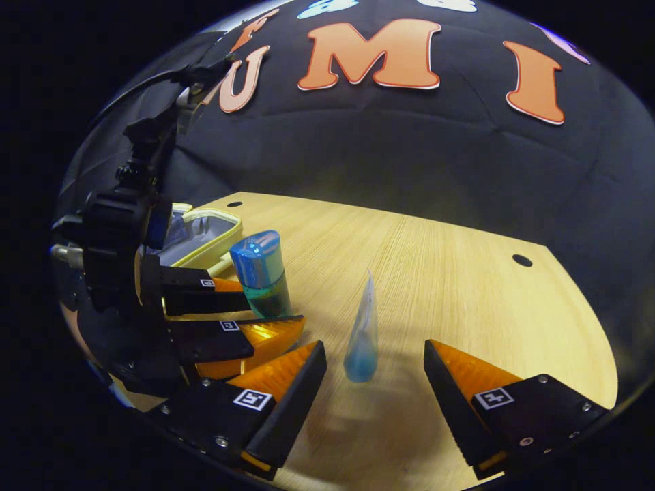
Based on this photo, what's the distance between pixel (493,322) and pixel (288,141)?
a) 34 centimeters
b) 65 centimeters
b

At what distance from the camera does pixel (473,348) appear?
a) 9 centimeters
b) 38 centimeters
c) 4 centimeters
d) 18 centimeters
d

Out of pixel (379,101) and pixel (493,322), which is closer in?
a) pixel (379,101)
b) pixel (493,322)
b

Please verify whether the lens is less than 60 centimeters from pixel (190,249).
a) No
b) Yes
b

